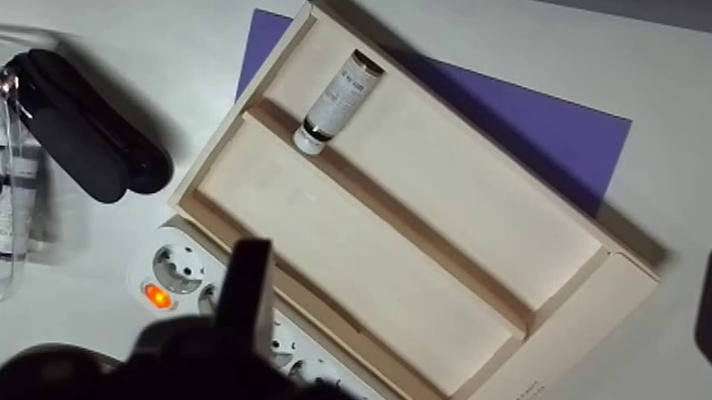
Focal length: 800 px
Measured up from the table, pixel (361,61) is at 1.8 cm.
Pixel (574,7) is 0.0 cm above the table.
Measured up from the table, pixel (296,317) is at 3.2 cm.
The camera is 52.0 cm above the table.
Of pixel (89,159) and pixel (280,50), pixel (89,159) is higher.
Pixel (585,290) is 2.2 cm above the table.
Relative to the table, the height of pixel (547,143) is 0.0 cm.
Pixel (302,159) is 1.9 cm above the table.
